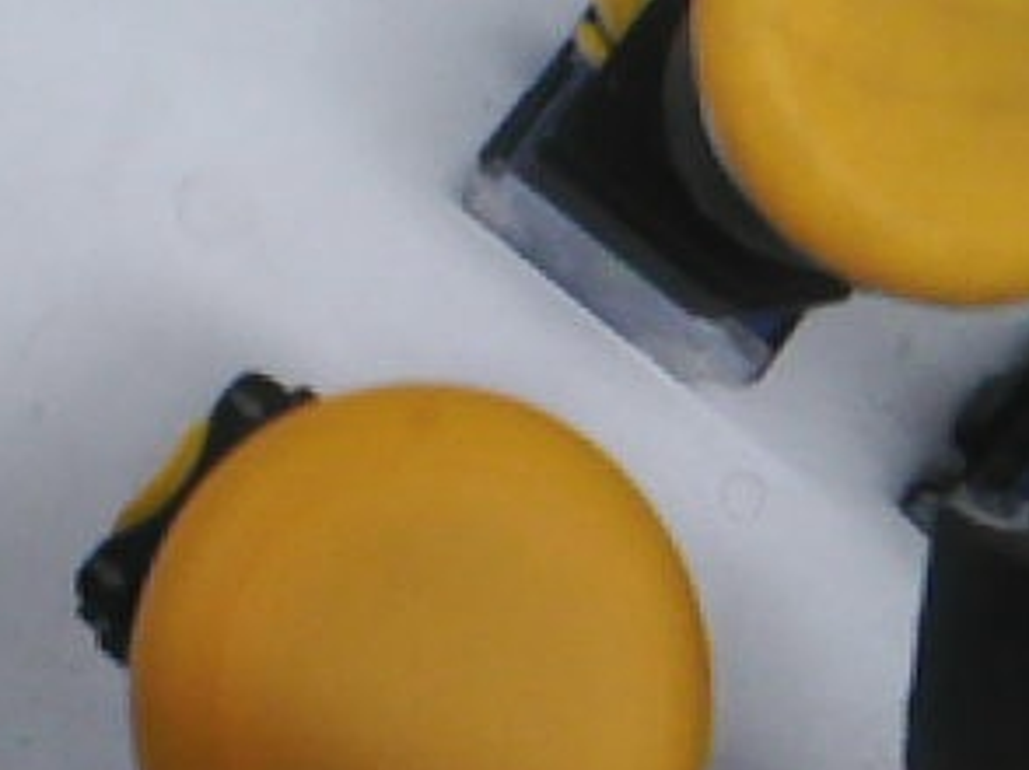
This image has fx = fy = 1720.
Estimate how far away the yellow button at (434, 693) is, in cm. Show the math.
True size ≈ 3.7 cm
Edge pixels: (134, 693), (708, 693)
Apparent size = 708 - 134 = 574 px
Distance from the camera = focal length × true size / apparent size = 1720 × 3.7 / 574 = 11.1 cm
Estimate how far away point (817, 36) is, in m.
0.120
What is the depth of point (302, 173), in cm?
19.1
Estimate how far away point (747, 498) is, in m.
0.194
